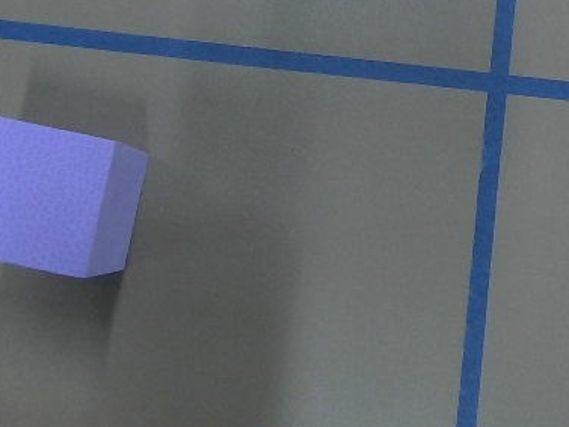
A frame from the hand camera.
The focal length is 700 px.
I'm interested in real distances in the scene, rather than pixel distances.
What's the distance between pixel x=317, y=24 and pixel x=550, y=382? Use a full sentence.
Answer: The real-world distance between pixel x=317, y=24 and pixel x=550, y=382 is approximately 21.7 centimetres.
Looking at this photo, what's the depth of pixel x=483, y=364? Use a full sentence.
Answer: The camera is separated from pixel x=483, y=364 by 35.4 centimetres.
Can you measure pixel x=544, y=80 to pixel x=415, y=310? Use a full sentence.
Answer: The estimated distance from pixel x=415, y=310 to pixel x=544, y=80 is 13.6 centimetres.
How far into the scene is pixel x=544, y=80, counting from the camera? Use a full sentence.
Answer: Judging by eye, pixel x=544, y=80 is 35.2 centimetres from the camera.
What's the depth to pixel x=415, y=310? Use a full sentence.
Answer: Pixel x=415, y=310 is at a depth of 35.6 centimetres.
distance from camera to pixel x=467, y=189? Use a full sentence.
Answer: Pixel x=467, y=189 is at a depth of 35.4 centimetres.
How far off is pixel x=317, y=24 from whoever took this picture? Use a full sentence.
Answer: The distance between the camera and pixel x=317, y=24 comes out to 35.8 centimetres.
